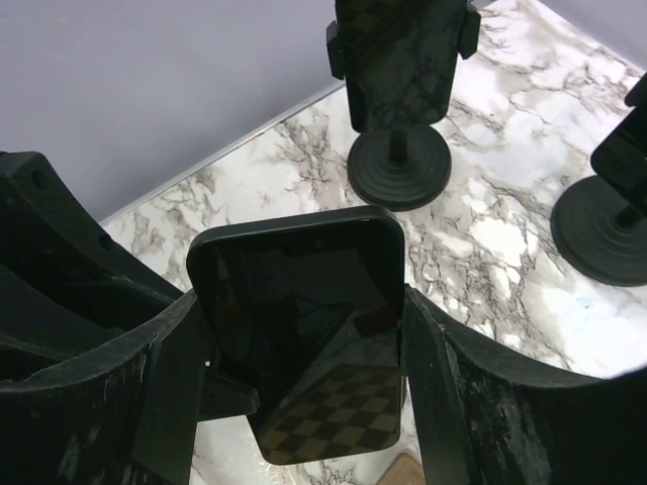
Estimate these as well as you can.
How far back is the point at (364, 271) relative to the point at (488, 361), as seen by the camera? 0.052 m
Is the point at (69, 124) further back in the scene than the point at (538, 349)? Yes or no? yes
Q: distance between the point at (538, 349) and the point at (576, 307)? 0.053 m
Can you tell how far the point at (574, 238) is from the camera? 0.363 m
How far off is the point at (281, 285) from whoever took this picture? 0.131 m
